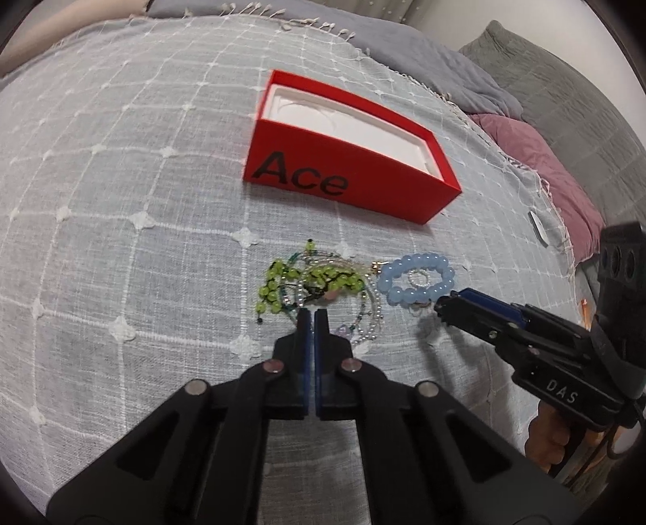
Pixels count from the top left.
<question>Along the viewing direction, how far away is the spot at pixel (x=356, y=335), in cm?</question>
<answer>15.2</answer>
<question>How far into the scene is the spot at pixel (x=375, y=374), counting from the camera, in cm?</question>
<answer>7.4</answer>
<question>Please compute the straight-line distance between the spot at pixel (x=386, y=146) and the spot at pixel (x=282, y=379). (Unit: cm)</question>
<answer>20.2</answer>
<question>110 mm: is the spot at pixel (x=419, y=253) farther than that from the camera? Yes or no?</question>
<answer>Yes.</answer>
